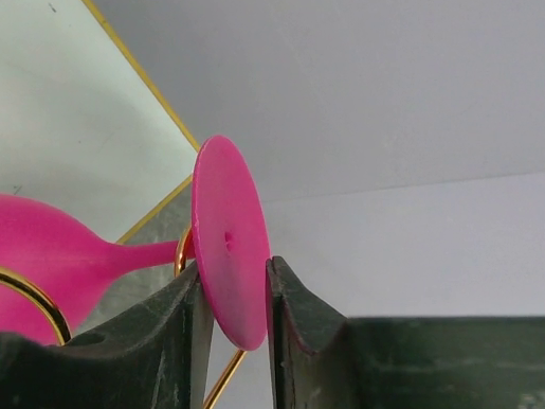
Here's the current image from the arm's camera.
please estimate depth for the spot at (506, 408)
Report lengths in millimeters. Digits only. 31
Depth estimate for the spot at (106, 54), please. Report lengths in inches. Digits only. 14.4
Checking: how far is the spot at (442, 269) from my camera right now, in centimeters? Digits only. 51.9
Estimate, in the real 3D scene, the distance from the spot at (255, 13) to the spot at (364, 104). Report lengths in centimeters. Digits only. 16.5
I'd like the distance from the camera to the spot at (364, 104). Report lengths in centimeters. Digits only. 49.8
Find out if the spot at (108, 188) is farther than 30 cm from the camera Yep.
